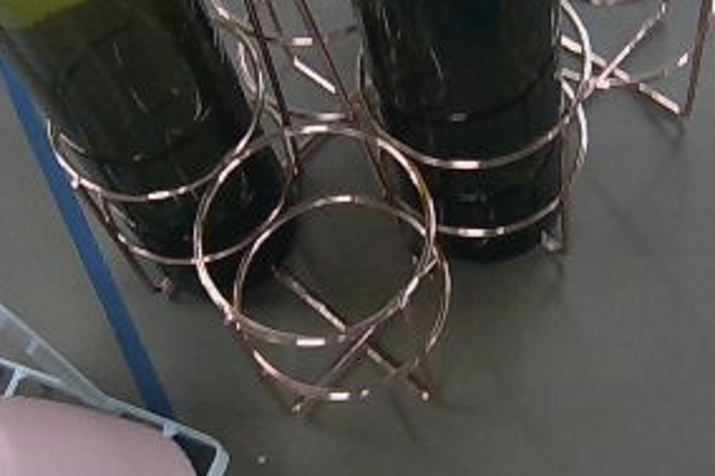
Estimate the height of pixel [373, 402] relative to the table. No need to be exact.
0 cm

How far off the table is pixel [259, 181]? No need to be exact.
6 cm

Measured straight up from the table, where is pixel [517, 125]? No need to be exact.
10 cm

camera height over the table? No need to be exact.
48 cm

